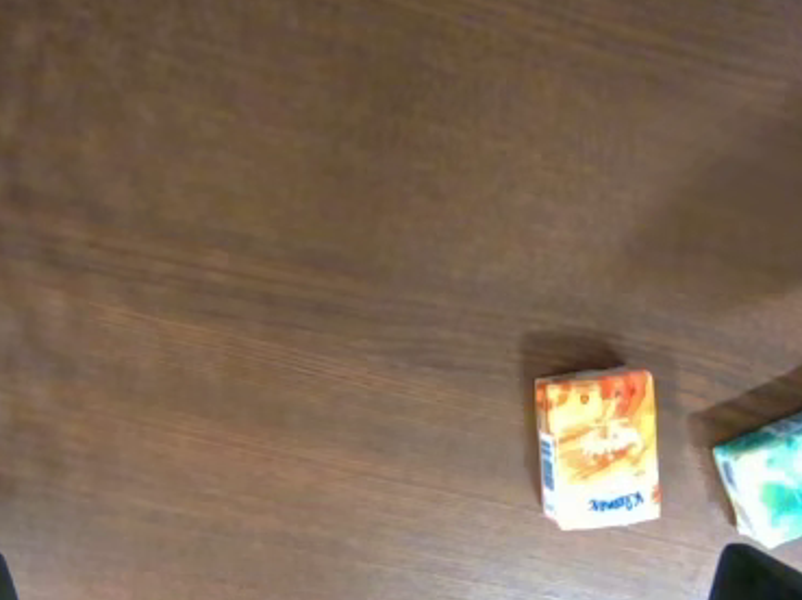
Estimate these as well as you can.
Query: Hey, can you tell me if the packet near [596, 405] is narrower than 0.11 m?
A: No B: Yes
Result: B
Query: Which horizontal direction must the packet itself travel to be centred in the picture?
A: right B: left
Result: B
